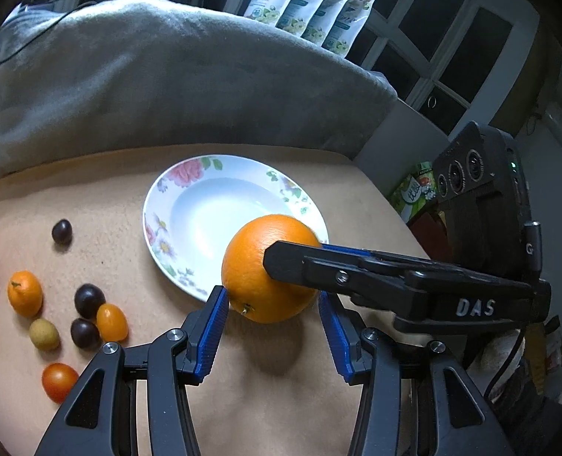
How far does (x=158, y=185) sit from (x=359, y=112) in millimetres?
350

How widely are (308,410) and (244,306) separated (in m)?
0.113

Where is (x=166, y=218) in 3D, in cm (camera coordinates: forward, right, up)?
(18.4, -10.1, 0.9)

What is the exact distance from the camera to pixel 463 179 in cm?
11.0

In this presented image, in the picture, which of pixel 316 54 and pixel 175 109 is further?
pixel 316 54

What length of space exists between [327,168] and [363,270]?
323 mm

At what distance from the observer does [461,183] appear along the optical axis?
0.372 feet

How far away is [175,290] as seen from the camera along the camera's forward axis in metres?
0.166

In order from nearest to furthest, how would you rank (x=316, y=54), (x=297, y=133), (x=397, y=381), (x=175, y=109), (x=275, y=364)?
(x=397, y=381), (x=275, y=364), (x=175, y=109), (x=316, y=54), (x=297, y=133)

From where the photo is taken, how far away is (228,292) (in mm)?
117

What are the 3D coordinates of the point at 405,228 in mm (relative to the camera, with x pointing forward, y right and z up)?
(381, 233, 0)

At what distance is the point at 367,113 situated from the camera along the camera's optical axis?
366 mm

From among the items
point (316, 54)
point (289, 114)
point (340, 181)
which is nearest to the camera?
point (316, 54)

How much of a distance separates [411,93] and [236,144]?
1.904m

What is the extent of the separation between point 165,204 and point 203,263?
0.067 metres

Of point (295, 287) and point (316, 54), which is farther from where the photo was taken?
point (316, 54)

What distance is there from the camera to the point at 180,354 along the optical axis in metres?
0.068

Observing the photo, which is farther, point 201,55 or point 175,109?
point 175,109

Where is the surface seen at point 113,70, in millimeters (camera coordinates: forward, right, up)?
(131, -157, 152)

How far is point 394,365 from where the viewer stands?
0.189ft

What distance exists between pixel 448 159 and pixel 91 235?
0.302m

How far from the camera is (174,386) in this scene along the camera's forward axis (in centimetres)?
4.9

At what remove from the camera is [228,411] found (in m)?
0.119
